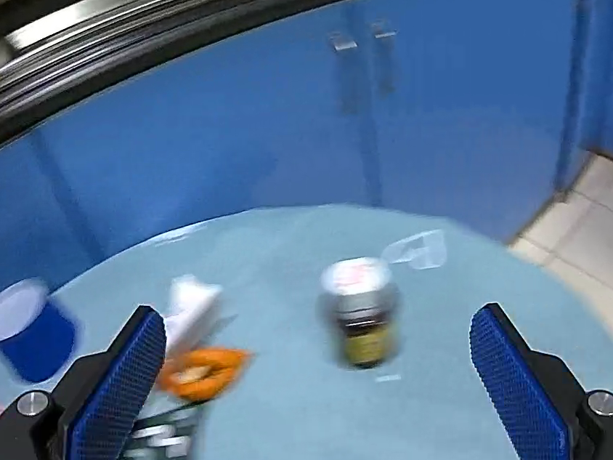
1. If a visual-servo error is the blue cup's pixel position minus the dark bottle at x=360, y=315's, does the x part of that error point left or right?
left
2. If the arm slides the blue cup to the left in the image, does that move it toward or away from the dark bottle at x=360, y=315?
away from
